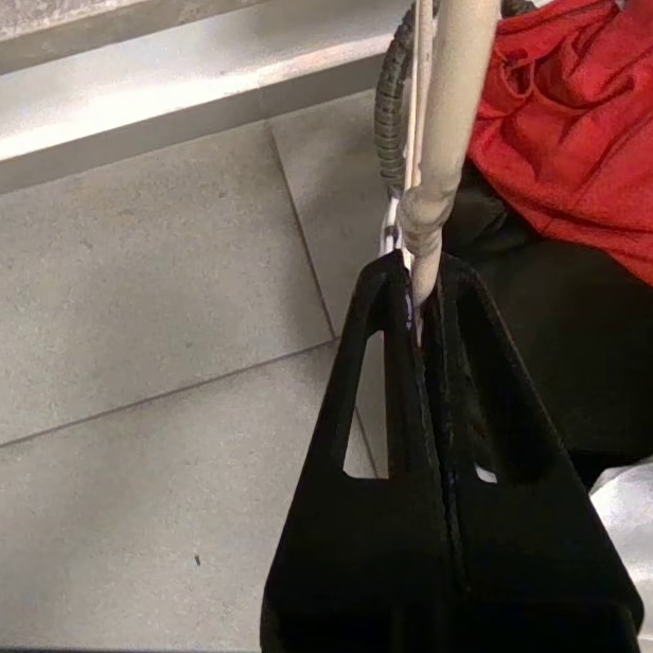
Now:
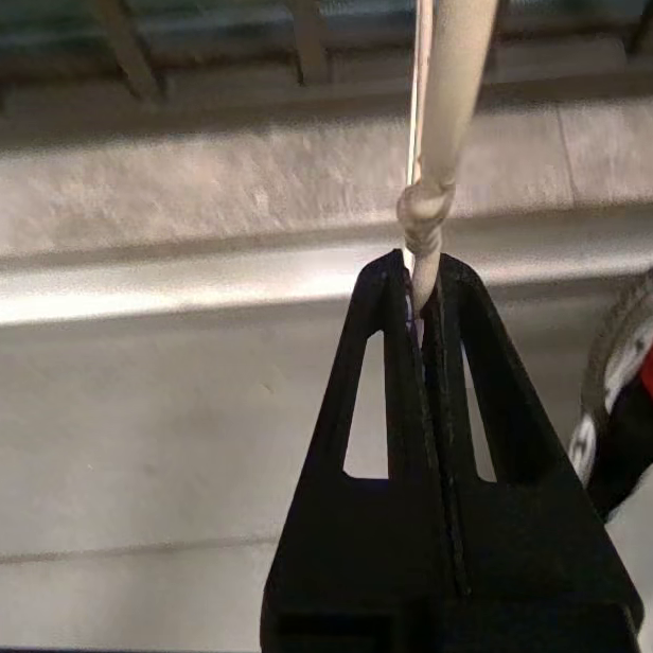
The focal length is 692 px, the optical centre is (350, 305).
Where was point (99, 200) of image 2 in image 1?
out of view
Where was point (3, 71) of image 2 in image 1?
out of view
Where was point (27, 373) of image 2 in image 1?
out of view
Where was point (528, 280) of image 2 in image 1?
[350, 61]
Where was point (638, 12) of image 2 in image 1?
out of view
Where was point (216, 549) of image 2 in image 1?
[72, 429]
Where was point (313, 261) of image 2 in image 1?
[84, 83]
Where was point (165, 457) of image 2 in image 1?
out of view
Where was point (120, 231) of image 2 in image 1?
out of view
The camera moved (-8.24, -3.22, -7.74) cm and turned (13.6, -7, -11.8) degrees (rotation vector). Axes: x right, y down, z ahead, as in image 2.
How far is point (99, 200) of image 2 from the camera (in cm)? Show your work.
Same point in image 1: out of view, so can't triangulate
Depth by eye ≈ 57.1 cm
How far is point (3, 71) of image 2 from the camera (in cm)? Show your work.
Same point in image 1: out of view, so can't triangulate
Depth by eye ≈ 52.9 cm
